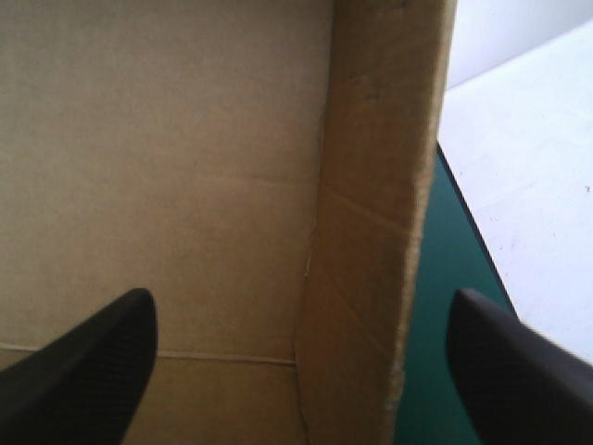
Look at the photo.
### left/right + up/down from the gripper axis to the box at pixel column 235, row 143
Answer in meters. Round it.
The alignment correction needed for the box at pixel column 235, row 143 in gripper coordinates is 0.03 m left and 0.03 m up.

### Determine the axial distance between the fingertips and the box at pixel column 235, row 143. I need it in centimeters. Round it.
Close to 9 cm.

